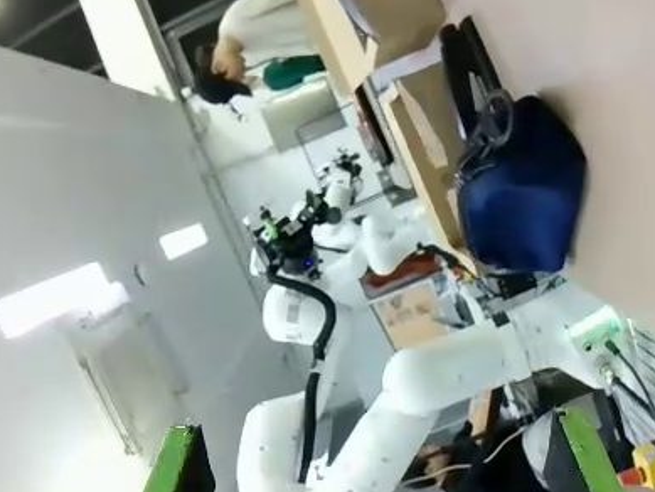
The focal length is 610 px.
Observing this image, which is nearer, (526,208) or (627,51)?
(627,51)

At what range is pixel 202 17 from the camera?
5.61m

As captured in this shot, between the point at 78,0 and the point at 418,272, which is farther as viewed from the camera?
the point at 78,0

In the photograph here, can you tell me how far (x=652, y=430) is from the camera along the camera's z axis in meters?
0.88

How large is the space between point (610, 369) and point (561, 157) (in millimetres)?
585

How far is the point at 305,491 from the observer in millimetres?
1000

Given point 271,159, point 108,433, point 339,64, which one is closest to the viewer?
point 339,64

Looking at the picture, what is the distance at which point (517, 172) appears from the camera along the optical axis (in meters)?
0.43

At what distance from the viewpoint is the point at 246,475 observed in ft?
3.40

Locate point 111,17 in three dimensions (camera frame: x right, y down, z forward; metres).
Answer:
(-2.019, -2.151, 5.261)

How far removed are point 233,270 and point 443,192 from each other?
4835mm

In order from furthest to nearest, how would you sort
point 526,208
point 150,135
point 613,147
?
1. point 150,135
2. point 526,208
3. point 613,147

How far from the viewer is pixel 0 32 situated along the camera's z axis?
5.03 metres

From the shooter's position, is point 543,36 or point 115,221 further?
point 115,221

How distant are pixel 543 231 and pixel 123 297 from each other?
3272 mm

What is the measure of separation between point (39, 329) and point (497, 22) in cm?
262.1

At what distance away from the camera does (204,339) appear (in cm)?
430.1

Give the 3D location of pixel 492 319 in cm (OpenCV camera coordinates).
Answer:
(26.4, 11.6, 95.3)

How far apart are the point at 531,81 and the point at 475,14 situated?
11.0 centimetres

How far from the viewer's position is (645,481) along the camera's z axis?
83.7 cm

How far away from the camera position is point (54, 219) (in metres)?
3.09

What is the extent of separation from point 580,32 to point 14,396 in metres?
2.48

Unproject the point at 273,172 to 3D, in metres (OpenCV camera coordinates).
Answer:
(-0.538, -0.733, 6.092)
